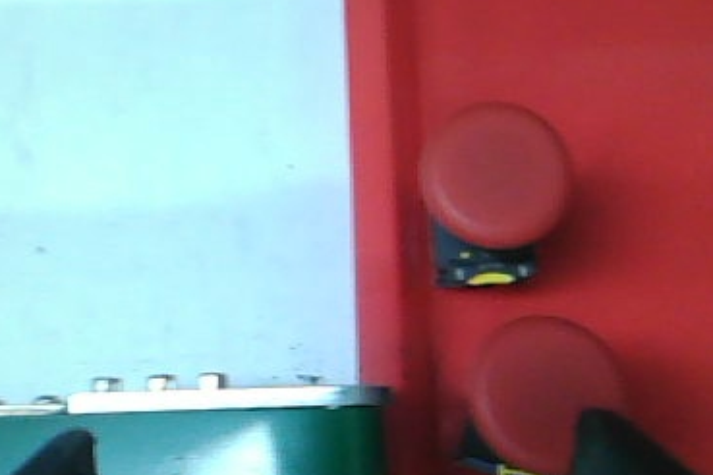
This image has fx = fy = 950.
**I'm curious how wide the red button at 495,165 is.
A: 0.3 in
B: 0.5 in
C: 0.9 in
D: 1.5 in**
D: 1.5 in

